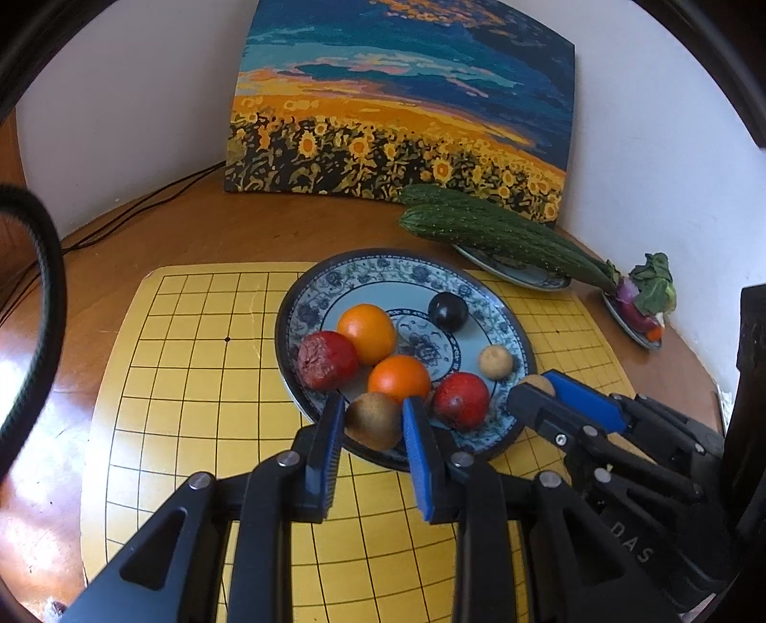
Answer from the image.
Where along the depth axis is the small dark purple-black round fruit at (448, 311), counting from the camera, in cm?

19.3 centimetres

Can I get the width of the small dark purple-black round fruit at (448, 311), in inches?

1.1 inches

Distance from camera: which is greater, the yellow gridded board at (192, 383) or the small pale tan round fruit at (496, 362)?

the small pale tan round fruit

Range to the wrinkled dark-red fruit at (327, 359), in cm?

13.9 centimetres

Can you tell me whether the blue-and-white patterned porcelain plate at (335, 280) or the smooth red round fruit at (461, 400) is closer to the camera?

the smooth red round fruit

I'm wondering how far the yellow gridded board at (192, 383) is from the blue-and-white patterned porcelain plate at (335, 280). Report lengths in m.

0.122 metres

